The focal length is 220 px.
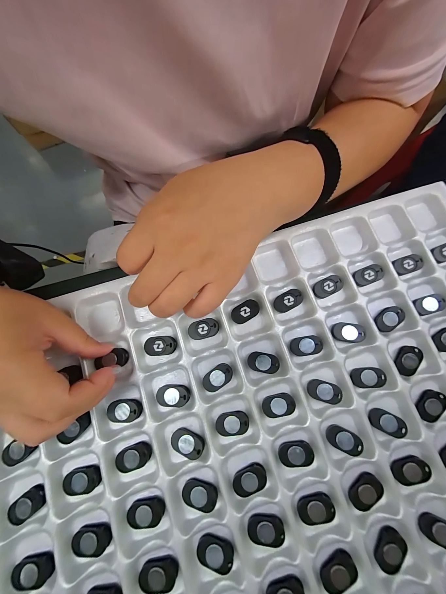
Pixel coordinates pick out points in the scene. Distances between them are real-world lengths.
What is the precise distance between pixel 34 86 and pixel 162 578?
0.374 m

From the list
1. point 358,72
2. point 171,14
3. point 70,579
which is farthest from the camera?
point 358,72

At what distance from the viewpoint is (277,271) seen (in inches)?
9.27

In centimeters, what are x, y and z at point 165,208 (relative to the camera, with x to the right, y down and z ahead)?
(-3.6, -5.6, 14.0)

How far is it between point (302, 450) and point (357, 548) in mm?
78

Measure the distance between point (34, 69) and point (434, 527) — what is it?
1.478ft

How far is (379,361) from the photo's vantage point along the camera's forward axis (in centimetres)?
21.0

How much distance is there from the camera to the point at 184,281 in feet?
0.501

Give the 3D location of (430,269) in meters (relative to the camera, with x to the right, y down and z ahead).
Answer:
(0.212, -0.028, 0.226)

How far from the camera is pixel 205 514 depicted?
0.593 feet

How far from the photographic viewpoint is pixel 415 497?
185 millimetres

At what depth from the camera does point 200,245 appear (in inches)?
5.81

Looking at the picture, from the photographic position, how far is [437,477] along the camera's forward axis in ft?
0.608

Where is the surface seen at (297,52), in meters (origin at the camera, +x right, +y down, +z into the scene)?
(0.053, -0.174, 0.157)

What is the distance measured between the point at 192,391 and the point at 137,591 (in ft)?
0.476

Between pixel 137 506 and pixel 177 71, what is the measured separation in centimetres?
33.7

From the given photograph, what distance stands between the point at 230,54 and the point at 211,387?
10.05 inches

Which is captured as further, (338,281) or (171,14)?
(338,281)

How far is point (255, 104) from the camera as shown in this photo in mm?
183

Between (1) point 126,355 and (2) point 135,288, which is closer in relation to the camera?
(2) point 135,288

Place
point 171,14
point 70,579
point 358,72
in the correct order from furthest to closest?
point 358,72 > point 70,579 > point 171,14

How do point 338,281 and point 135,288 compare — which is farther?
point 338,281

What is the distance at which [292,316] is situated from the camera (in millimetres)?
228
